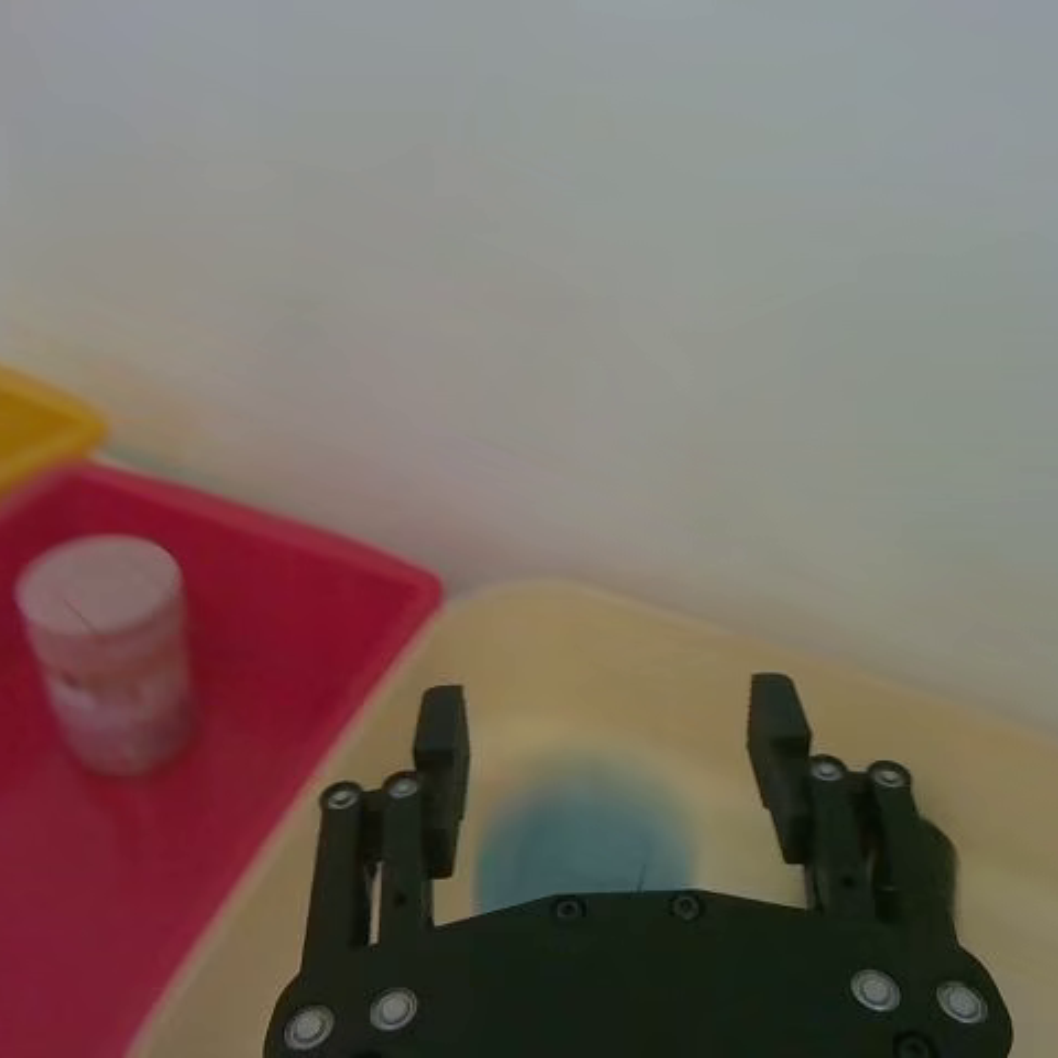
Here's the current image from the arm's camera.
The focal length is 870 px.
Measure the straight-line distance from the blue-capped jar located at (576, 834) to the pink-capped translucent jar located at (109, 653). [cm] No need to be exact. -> 18
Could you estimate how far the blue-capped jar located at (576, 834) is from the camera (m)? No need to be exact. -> 0.34
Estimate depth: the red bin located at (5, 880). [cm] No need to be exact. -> 29
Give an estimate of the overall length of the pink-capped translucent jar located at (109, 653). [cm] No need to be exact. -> 9
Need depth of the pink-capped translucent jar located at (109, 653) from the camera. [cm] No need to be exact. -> 28
